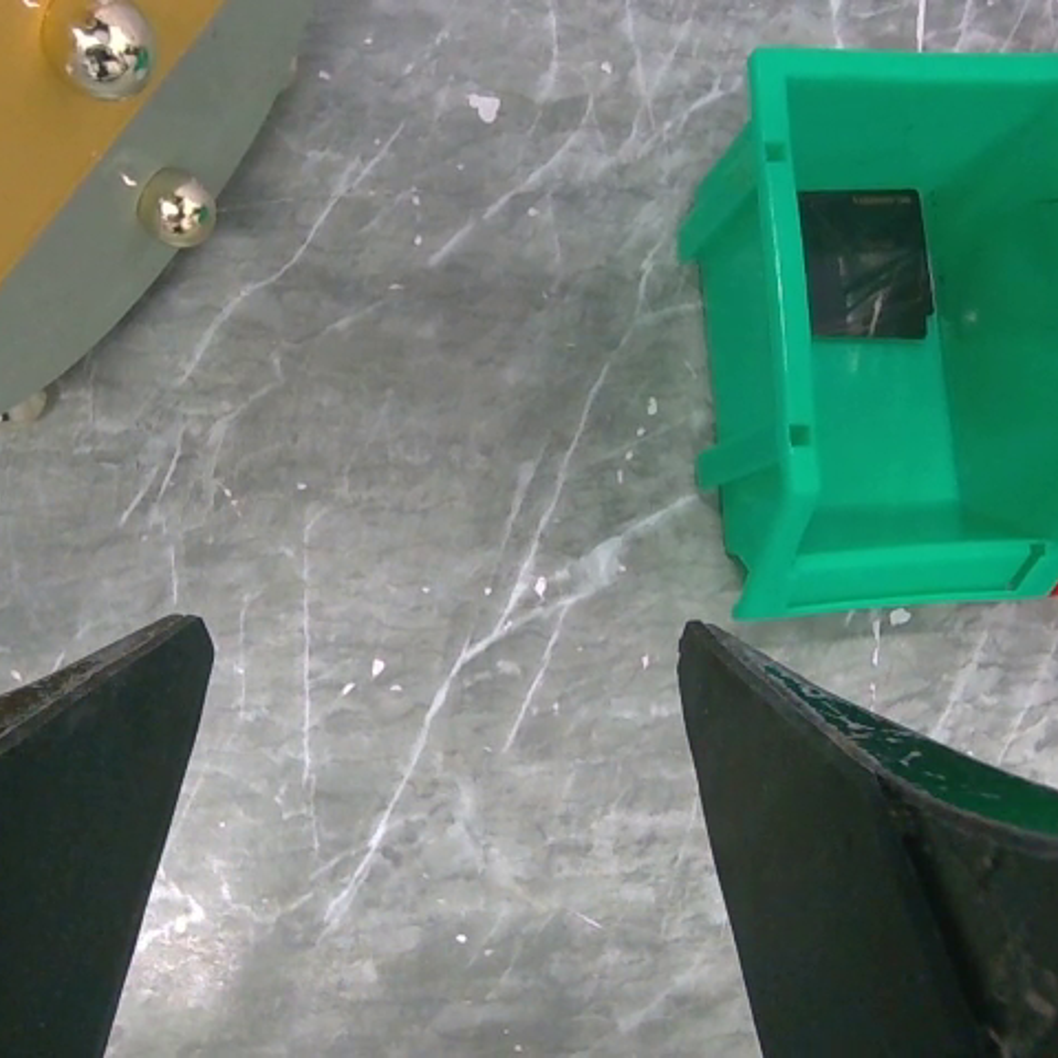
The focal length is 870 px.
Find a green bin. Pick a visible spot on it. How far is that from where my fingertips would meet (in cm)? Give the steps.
Where the fingertips would meet: pixel (483, 644), depth ≈ 14.9 cm
Green bin: pixel (942, 463), depth ≈ 34.6 cm
Forward = object depth - fingertip depth = 34.6 - 14.9 = 19.7 cm
Right of the fingertips ≈ 18.7 cm
Down from the fingertips ≈ -4.7 cm
Straight-line distance = √(forward² + right² + down²) = √(19.7² + 18.7² + (-4.7)²) = 27.6 cm
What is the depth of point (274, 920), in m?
0.304
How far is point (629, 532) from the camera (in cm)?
33.1
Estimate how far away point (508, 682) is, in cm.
32.1
